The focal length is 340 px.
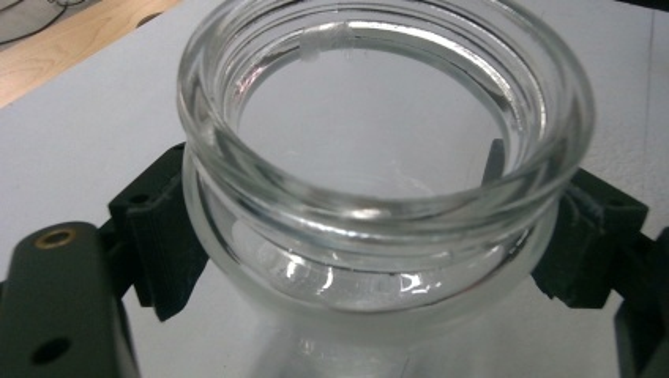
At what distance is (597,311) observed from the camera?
16.9cm

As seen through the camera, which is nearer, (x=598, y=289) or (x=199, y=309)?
(x=598, y=289)

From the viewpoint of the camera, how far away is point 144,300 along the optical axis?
8.0cm

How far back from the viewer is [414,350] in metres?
0.154

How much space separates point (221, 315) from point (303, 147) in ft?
0.380

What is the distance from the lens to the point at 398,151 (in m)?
0.230

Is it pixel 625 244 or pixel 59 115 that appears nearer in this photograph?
pixel 625 244

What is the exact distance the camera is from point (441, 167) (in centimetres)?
22.3

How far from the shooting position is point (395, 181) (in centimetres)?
21.5

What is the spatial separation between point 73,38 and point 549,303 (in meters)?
0.421

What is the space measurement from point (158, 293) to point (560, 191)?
3.77 inches

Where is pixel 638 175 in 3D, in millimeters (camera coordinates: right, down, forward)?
(198, -9, 222)

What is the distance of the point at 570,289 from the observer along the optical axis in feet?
0.260

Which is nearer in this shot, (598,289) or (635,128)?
(598,289)

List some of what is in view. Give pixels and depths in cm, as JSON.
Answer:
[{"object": "jar", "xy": [379, 158], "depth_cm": 22.5}]

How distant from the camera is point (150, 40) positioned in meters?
0.286

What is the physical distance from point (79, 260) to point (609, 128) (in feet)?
1.030

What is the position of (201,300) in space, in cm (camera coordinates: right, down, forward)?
(-6.4, 5.3, 16.4)
